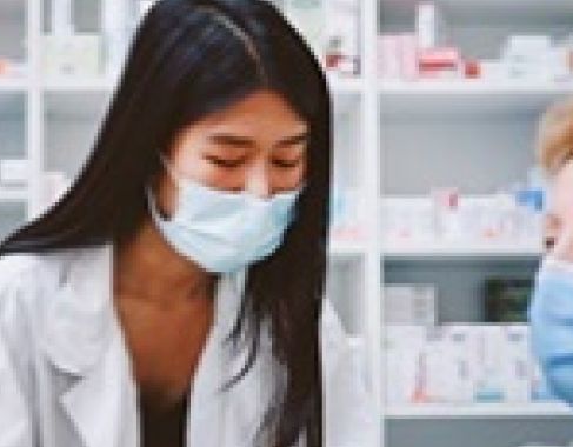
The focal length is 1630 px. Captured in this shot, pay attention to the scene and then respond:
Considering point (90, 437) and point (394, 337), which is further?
point (394, 337)

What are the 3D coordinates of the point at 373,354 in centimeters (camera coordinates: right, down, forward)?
(21, 31, 388)

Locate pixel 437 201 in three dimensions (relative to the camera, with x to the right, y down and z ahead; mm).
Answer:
(369, -54, 3990)

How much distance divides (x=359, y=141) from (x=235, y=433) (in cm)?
219

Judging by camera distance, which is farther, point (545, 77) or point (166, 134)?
point (545, 77)

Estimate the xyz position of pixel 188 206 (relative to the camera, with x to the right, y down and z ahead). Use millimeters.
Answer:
(-109, -19, 1842)

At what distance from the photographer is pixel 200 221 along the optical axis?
1.85 meters

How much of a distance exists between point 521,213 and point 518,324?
0.91 ft

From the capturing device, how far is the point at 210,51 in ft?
5.90

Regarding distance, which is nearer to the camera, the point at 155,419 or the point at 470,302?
the point at 155,419

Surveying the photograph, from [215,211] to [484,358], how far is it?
217cm

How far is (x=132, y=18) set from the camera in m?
4.03

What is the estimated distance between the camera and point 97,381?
1858 millimetres

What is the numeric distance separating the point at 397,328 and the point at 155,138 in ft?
6.94

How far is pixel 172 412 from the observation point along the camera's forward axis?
195 cm

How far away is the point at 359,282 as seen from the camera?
13.1ft

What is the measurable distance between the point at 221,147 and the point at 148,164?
0.09 metres

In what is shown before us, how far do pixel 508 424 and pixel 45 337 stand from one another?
261 centimetres

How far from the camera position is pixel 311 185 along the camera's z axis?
1.94m

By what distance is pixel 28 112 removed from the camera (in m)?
3.92

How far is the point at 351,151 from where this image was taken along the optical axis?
13.7 ft
